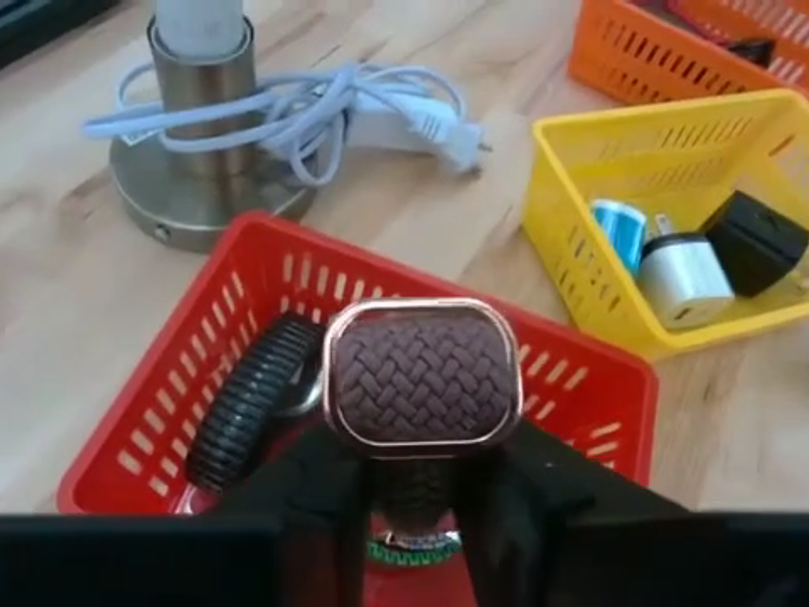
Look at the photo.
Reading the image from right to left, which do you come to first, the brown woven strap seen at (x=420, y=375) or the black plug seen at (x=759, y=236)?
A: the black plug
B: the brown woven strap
A: the black plug

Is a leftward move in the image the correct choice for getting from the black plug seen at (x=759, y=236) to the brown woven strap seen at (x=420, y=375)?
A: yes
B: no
A: yes

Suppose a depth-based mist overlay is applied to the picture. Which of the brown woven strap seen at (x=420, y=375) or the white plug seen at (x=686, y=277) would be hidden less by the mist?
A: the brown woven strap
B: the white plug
A: the brown woven strap

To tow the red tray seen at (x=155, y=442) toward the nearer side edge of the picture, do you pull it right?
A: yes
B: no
B: no

